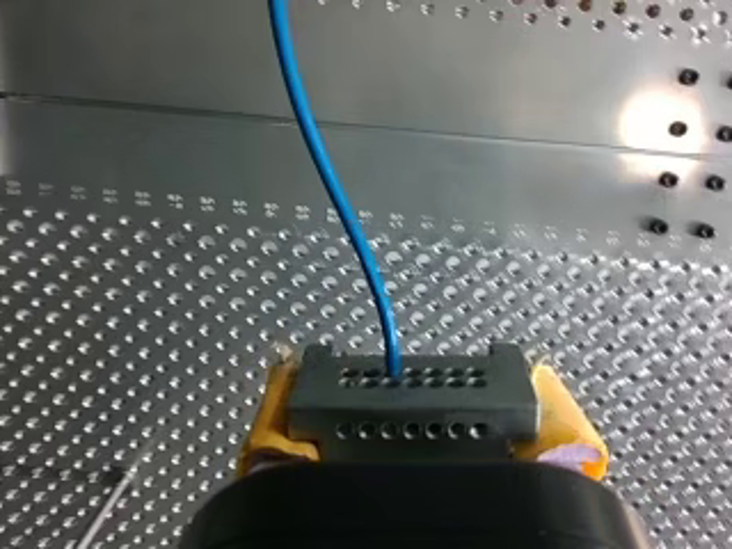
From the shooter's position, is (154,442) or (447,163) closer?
(447,163)

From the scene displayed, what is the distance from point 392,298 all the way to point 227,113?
0.507 feet

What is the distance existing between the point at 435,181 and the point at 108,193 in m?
0.20

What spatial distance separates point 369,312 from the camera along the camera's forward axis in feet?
1.50

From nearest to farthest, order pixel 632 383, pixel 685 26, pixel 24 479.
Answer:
pixel 685 26 → pixel 632 383 → pixel 24 479

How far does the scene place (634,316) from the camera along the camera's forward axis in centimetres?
45.1

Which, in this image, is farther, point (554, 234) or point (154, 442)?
point (154, 442)

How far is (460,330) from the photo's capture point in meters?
0.46

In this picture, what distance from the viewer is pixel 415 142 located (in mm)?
425

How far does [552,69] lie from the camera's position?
0.41m

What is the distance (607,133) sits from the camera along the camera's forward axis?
419 millimetres

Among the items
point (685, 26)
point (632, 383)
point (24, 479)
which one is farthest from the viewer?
point (24, 479)

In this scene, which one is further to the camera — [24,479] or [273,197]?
[24,479]

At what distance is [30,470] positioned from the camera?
1.650 feet

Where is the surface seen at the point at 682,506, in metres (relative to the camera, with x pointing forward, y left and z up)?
(0.490, -0.232, -0.170)

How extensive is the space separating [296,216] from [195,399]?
15.0cm

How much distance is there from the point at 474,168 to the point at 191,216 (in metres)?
0.18

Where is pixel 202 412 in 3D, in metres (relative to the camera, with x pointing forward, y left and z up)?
(0.485, 0.114, -0.097)

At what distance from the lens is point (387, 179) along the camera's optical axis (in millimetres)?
432

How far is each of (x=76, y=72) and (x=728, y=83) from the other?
388 millimetres

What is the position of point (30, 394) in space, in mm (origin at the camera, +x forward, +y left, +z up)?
(487, 230, -83)

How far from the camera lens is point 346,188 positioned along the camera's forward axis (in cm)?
43.5

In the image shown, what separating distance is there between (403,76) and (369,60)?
0.02 metres
